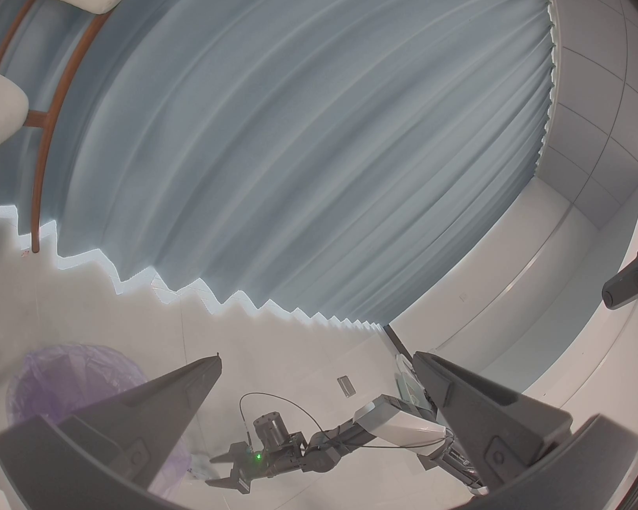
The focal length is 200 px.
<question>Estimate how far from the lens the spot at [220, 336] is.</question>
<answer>25.8 inches</answer>
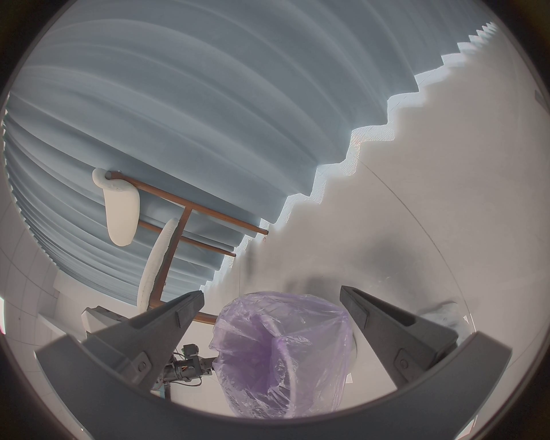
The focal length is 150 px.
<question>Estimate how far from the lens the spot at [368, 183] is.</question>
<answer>15.2 inches</answer>
